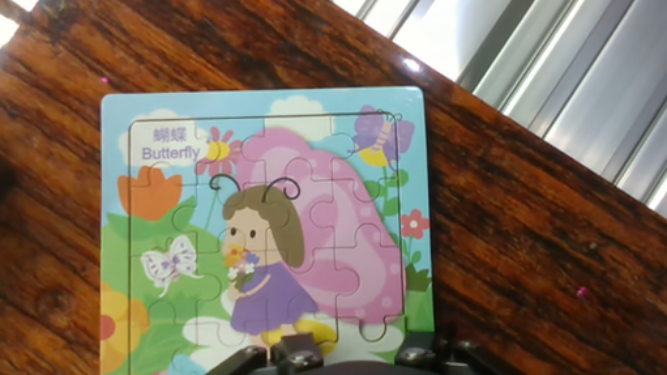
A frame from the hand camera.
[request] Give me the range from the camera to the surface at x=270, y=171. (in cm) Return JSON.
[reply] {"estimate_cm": 27.3}
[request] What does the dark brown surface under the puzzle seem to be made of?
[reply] It seems to be made of glossy wood, or something with a wood-grain finish.
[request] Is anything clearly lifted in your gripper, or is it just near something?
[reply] Nothing clearly lifted; it's by the puzzle's bottom edge
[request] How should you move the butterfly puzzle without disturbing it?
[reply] Keep it flat and hold it by its outer frame so the loose pieces don't fall out.
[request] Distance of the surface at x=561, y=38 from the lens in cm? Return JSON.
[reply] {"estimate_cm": 27.9}
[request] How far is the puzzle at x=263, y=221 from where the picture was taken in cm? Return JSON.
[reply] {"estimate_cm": 27.1}
